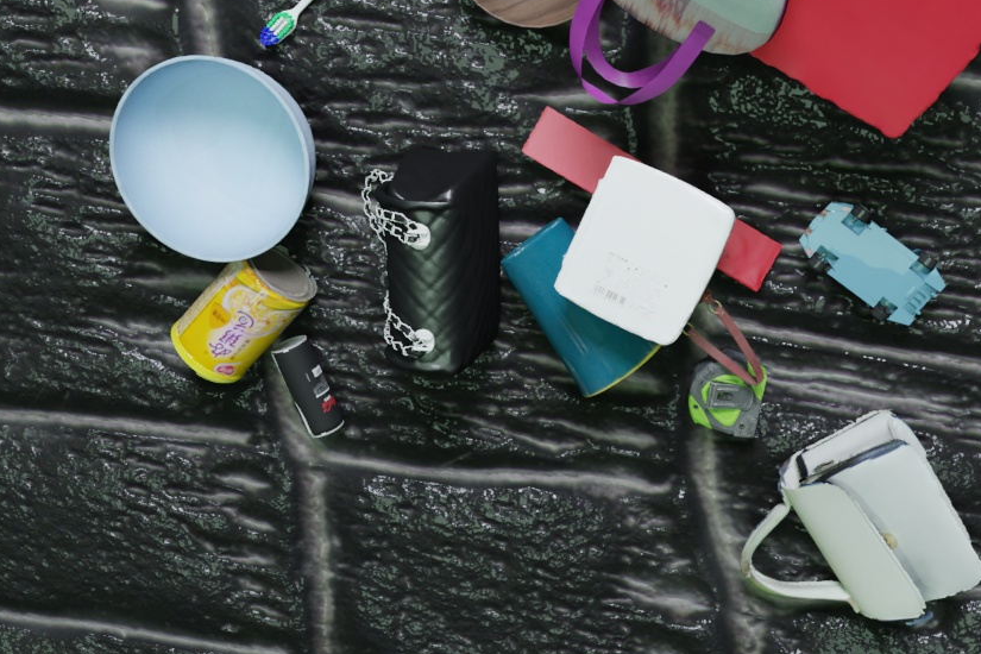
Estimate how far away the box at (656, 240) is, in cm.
77.5
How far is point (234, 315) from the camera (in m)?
0.83
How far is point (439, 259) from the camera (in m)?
0.74
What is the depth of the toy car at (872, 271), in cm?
80.8
